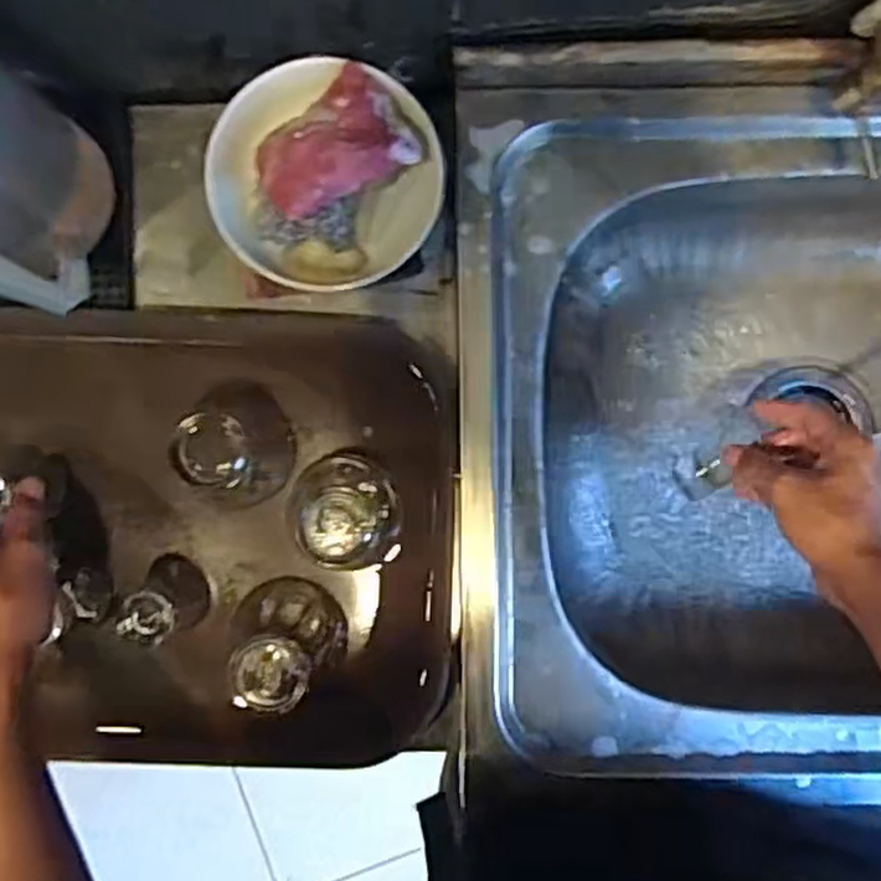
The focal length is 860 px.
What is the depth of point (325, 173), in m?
0.534
